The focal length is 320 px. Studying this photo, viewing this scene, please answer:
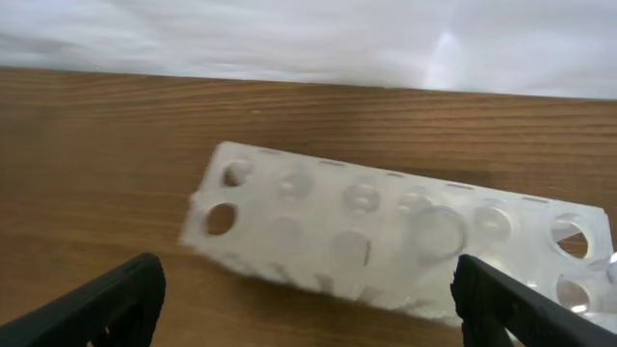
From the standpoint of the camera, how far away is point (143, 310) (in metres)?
0.086

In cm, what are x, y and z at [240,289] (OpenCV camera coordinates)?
(-4.8, 8.0, 22.2)

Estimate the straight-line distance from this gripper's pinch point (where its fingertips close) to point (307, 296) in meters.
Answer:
0.130

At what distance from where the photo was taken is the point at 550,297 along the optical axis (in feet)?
0.408

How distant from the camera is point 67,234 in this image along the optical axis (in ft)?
0.824

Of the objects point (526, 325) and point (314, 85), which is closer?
point (526, 325)

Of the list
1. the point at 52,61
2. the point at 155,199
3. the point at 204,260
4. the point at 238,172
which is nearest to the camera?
the point at 238,172

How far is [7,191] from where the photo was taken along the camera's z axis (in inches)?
10.77

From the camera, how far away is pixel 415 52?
0.251m

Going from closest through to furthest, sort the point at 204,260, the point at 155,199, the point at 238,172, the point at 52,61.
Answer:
the point at 238,172 → the point at 204,260 → the point at 155,199 → the point at 52,61

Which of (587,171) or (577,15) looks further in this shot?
(587,171)

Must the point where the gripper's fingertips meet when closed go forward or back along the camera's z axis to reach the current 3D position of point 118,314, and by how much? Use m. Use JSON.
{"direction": "back", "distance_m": 0.023}

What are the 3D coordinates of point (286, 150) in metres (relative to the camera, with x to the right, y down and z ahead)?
(-0.019, -0.022, 0.270)

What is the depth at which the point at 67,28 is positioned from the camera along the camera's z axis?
0.921 ft

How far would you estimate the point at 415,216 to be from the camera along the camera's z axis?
14.2 centimetres

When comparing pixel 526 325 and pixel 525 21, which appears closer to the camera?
pixel 526 325

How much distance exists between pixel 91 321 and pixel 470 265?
9.3 cm

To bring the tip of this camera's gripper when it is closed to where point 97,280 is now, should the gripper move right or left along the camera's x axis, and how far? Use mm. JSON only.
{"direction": "left", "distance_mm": 52}

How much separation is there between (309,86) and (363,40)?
2.75 inches

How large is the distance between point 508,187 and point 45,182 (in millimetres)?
387

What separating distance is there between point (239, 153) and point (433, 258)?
4.11 inches

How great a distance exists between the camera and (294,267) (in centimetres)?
14.0

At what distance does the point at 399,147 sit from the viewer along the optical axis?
262 millimetres

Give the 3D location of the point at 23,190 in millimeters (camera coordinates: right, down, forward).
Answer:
(-249, 12, 273)

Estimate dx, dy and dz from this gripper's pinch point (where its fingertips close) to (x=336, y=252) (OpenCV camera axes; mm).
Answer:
(12, 5, 42)

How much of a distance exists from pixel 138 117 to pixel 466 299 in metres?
0.311

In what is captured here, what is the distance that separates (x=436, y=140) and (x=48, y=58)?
392 mm
